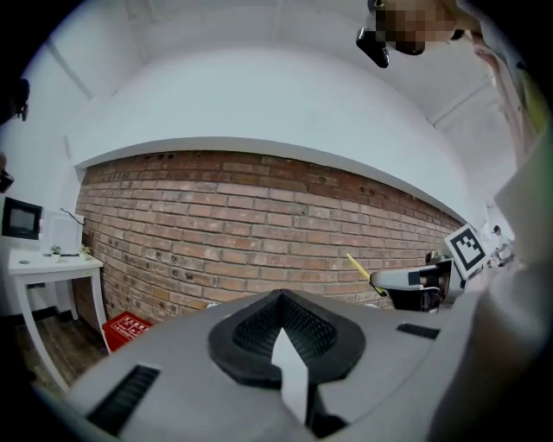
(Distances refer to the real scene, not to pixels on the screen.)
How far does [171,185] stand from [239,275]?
0.554 m

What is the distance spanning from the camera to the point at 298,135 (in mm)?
482

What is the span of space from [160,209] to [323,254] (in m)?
0.811

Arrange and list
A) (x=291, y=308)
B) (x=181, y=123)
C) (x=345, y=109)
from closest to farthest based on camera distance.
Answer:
(x=291, y=308)
(x=181, y=123)
(x=345, y=109)

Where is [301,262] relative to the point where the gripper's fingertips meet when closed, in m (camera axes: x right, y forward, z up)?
(0.096, 0.438, -0.119)

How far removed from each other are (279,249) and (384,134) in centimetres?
91.7

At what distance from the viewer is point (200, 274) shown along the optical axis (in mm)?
491

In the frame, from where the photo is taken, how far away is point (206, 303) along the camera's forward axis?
0.472m

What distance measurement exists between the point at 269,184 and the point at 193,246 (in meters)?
0.440

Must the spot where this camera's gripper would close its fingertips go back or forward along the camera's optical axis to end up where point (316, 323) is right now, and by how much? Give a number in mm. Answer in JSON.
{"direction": "back", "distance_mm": 46}

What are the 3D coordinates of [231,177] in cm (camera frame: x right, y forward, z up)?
(-21.9, 56.9, 21.0)

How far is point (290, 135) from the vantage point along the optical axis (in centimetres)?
47.7

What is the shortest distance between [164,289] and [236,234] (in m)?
0.449

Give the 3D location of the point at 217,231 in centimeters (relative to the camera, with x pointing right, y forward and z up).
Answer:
(-26.0, 52.7, -4.0)

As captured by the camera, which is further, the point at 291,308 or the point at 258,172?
the point at 258,172

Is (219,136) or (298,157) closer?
(219,136)

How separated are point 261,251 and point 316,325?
19.15 inches

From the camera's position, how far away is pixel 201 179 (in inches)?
21.73

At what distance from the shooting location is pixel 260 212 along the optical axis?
0.560 m

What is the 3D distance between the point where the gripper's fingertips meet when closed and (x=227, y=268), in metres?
0.476

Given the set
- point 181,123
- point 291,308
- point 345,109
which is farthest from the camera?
point 345,109

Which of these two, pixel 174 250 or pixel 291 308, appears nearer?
pixel 291 308

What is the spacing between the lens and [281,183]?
0.591 meters

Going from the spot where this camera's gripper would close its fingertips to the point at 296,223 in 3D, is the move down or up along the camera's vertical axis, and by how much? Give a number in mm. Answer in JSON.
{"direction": "up", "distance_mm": 50}

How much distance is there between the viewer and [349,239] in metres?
0.589

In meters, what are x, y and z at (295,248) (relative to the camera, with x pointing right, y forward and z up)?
(0.073, 0.554, -0.112)

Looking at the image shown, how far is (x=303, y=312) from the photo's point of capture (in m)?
0.076
